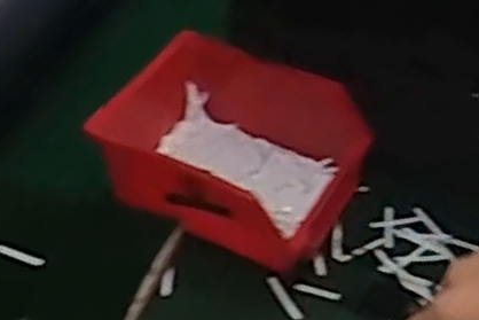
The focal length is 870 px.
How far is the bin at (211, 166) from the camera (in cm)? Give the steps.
Opposite edges: (101, 106), (342, 214)
Actual span ≈ 16.2 cm
Apparent span = √((342 - 101)² + (214 - 106)²) = 264 px
Distance from the camera = focal length · actual span / apparent span = 870 · 16.2 / 264 = 53.4 cm
